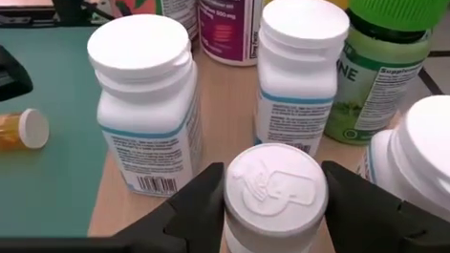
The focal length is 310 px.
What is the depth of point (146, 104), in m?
0.124
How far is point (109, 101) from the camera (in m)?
0.126
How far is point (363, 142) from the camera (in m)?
0.192
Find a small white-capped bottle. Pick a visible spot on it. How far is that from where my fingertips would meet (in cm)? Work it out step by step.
Where the fingertips would meet: pixel (271, 173), depth ≈ 10.9 cm
Small white-capped bottle: pixel (139, 47), depth ≈ 12.1 cm
Ahead = object depth - fingertip depth = 12.1 - 10.9 = 1.2 cm
Right of the fingertips ≈ -5.0 cm
Down from the fingertips ≈ -4.7 cm
Straight-line distance = √(ahead² + right² + down²) = √(1.2² + (-5.0)² + (-4.7)²) = 7.0 cm
